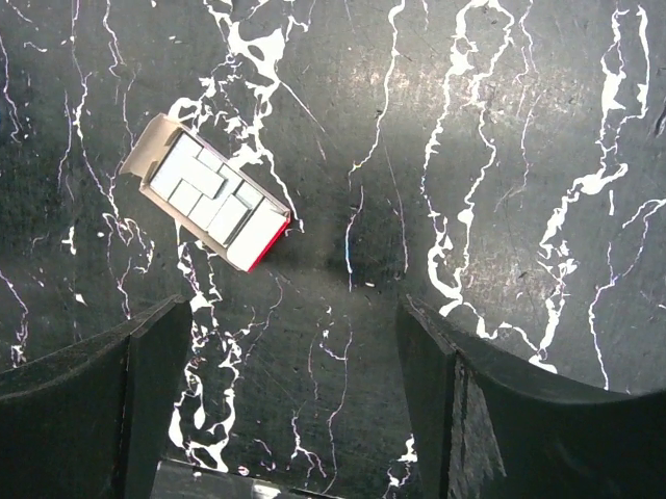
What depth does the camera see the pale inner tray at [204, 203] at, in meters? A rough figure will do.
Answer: 0.23 m
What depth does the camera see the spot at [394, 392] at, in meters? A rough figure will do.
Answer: 0.24 m
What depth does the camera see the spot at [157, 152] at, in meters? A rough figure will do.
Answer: 0.22 m
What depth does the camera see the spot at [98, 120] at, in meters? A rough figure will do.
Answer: 0.23 m
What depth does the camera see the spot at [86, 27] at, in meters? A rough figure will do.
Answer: 0.22 m
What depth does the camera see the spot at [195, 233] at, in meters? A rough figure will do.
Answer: 0.23 m
